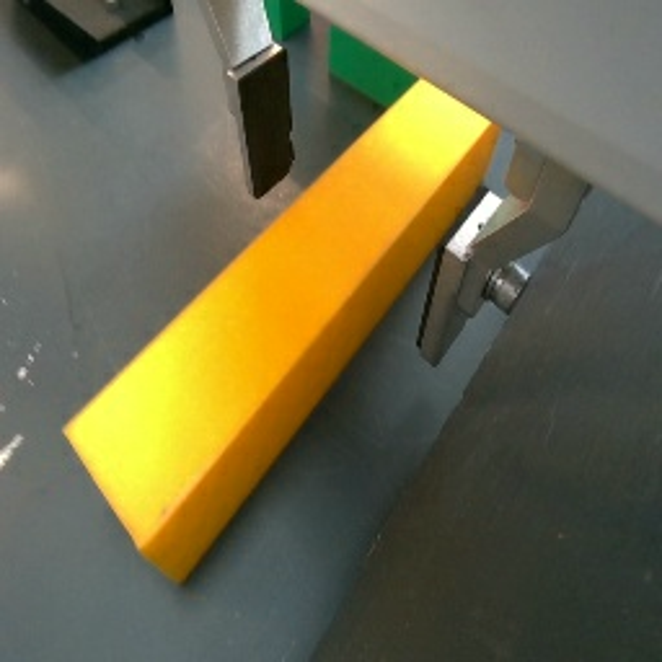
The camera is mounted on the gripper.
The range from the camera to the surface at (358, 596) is 11.9 centimeters.
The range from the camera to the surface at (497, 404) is 13.4 centimeters.
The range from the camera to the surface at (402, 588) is 11.0 centimeters.
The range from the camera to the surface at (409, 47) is 6.3 centimeters.
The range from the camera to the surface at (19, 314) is 17.2 centimeters.
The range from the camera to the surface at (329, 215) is 14.8 centimeters.
